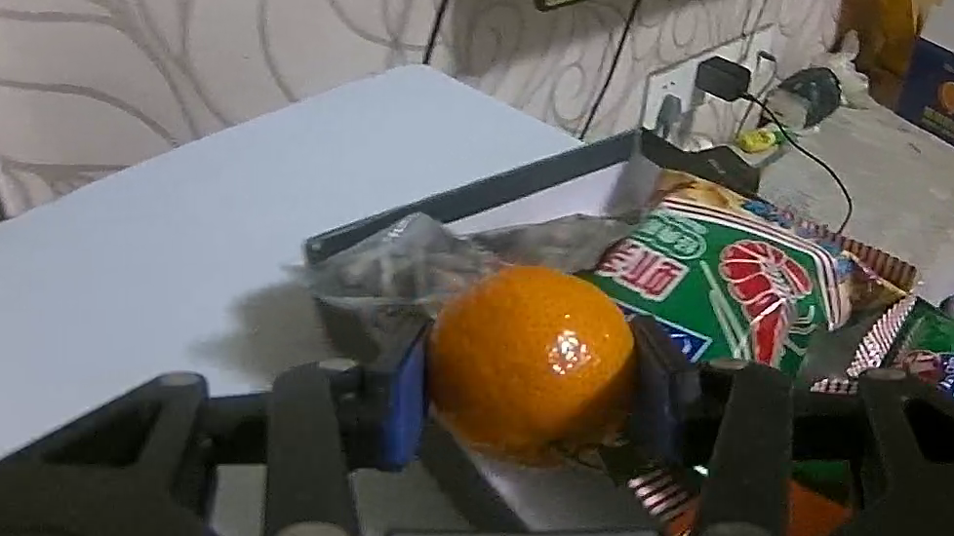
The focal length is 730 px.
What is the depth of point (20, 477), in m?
0.061
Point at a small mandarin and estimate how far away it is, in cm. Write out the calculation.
Location: (528, 356)
Edges: (429, 361), (633, 361)
Apparent size = 633 − 429 = 204 px
True size ≈ 3.7 cm
Distance from the camera = focal length × true size ÷ apparent size = 730 × 3.7 ÷ 204 = 13.2 cm
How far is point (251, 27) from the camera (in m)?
0.520
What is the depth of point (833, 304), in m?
0.214
